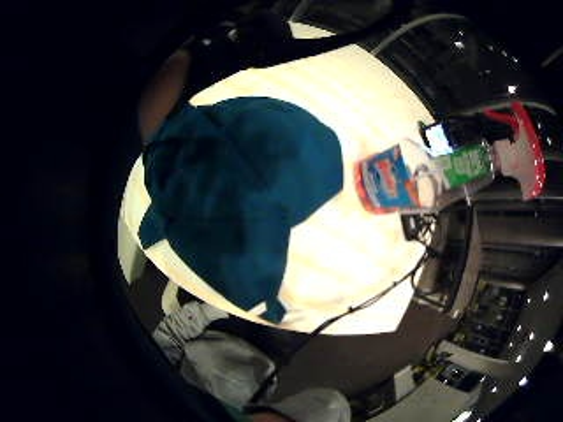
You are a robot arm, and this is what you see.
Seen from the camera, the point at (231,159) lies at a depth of 0.127 m.
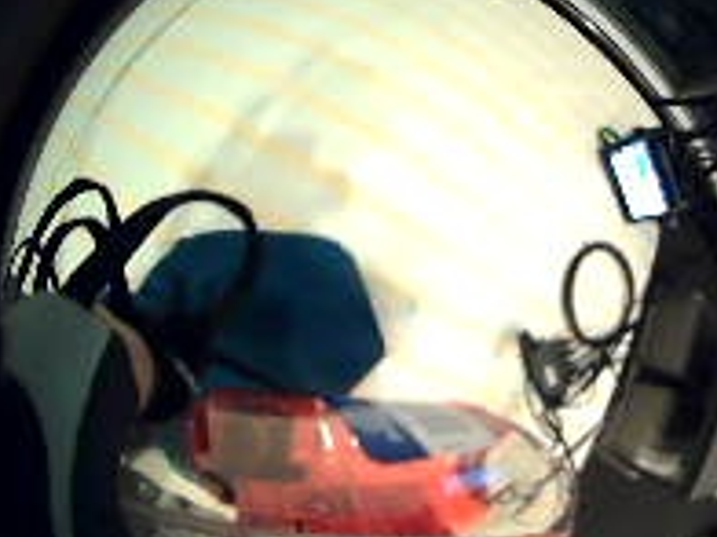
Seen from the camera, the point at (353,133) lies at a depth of 0.285 m.
